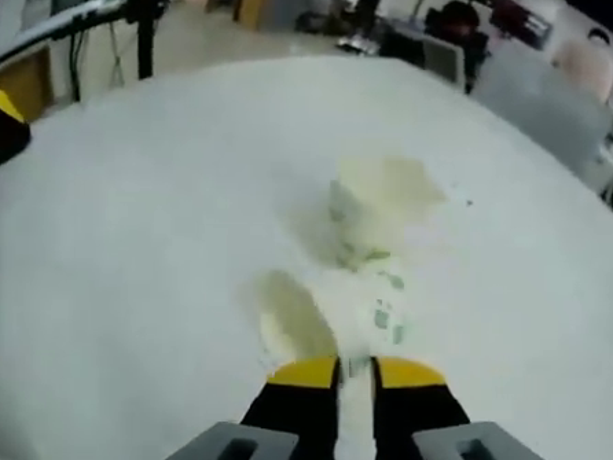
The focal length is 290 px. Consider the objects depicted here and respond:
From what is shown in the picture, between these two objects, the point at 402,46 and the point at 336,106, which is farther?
the point at 402,46

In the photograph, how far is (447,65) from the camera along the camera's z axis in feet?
4.93

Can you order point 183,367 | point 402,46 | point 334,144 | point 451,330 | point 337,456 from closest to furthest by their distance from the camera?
point 337,456 → point 183,367 → point 451,330 → point 334,144 → point 402,46

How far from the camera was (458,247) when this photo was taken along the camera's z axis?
255 mm

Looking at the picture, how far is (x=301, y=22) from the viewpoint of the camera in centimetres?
397.2

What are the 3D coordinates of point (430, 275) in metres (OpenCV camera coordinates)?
(0.103, 0.038, 0.226)

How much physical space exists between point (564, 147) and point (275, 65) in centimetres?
82.7

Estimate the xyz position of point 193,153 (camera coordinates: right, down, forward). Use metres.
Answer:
(-0.121, -0.079, 0.282)

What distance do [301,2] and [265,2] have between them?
58.9 centimetres

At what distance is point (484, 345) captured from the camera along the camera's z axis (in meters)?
0.18

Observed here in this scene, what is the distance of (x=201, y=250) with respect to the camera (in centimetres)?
20.6

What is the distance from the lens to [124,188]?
23.3 cm

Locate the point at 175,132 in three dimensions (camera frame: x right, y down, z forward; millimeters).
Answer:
(-157, -112, 304)

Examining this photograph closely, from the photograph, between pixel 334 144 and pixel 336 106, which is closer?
pixel 334 144

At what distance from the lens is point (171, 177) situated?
25.2 centimetres

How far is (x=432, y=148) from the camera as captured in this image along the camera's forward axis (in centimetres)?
39.1

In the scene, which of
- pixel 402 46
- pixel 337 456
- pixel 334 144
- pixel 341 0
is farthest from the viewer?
pixel 341 0

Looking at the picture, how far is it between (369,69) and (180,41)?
3747 mm

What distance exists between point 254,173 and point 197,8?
5958 mm

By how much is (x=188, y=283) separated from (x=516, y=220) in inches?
14.95

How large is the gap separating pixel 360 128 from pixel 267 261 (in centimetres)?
25.9

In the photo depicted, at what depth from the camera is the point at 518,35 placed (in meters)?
1.66

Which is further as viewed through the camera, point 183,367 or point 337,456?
point 183,367
